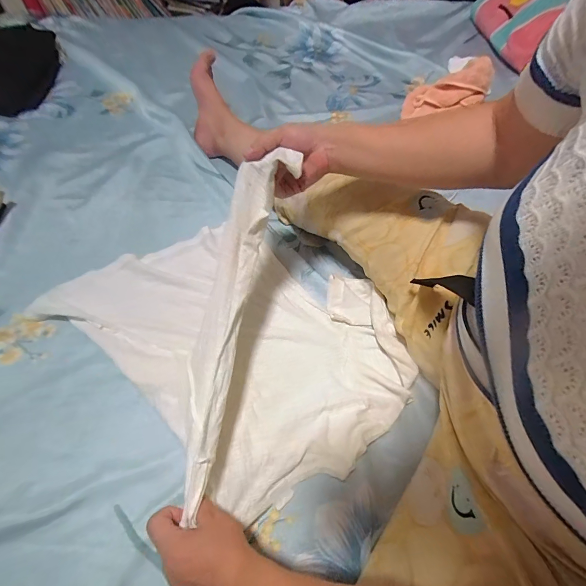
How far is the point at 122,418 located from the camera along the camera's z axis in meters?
0.467

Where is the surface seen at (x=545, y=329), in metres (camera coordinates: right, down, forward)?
(0.159, 0.023, 0.208)

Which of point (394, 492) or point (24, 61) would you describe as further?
point (24, 61)

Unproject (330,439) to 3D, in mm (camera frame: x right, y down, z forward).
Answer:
(51, 201, 451)

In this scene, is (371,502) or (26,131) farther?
(26,131)

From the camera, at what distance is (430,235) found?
1.482 ft

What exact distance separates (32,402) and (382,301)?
546 millimetres

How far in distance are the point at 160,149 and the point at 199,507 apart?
67.7 cm

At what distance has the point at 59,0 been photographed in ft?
4.255

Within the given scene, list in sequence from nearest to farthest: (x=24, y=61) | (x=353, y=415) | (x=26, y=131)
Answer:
(x=353, y=415) → (x=26, y=131) → (x=24, y=61)

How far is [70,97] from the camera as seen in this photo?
796 millimetres

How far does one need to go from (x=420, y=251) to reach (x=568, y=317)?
271 mm

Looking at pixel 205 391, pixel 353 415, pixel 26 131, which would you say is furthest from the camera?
pixel 26 131

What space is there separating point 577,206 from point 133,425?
0.534 metres

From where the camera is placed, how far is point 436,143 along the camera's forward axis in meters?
0.384

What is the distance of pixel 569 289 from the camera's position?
201 mm

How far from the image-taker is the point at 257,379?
495mm

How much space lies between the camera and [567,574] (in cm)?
27.7

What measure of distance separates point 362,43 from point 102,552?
122.5 cm

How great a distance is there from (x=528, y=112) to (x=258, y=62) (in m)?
0.824

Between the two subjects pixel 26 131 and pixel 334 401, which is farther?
pixel 26 131

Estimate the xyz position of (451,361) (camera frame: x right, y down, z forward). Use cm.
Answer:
(18.5, 7.9, 38.4)

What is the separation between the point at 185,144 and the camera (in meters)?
0.703
